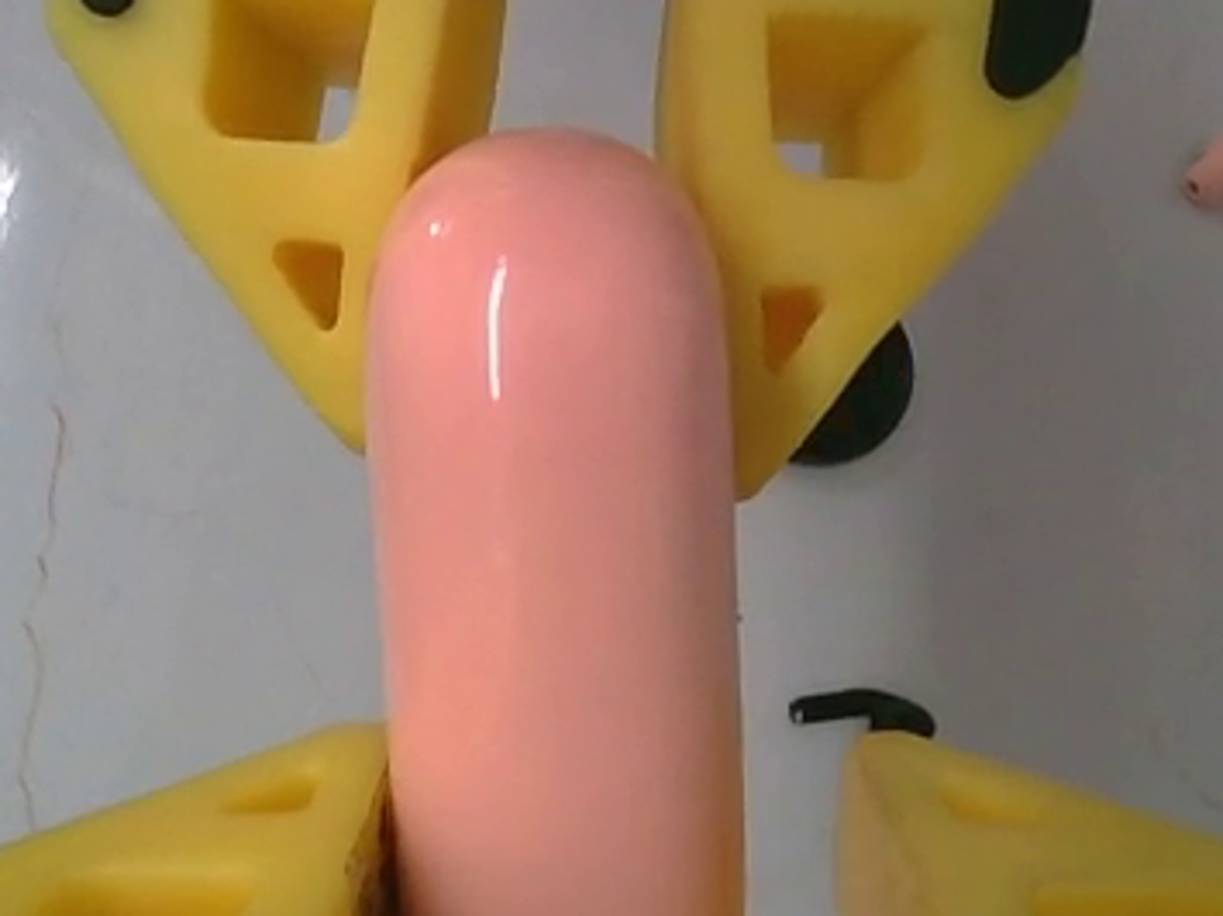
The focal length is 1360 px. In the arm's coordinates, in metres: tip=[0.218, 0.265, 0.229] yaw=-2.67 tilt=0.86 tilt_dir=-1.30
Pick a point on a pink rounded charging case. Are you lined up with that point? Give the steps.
Pink rounded charging case: at (549, 380)
Where the gripper would land if it went straight down: (636, 795)
Offset right in the picture: about -0.011 m
Offset up in the picture: about 0.020 m
Picture right, in the arm's axes = (cos(yaw), sin(yaw)) = (cos(-2.67), sin(-2.67)) = (-0.891, -0.454)
Picture up, in the arm's axes = (-sin(yaw), cos(yaw)) = (0.454, -0.891)
Move = offset right * picture right + offset up * picture up = -0.011 * (-0.891, -0.454) + 0.020 * (0.454, -0.891) = (0.019, -0.013) m
Goal = tip + move = (0.218, 0.265) + (0.019, -0.013) = (0.237, 0.252) m
Distance to move = sqrt(0.019^2 + (-0.013)^2) = 0.023 m
Lined up (within 0.02 m)? 0.023 >= 0.02, so no
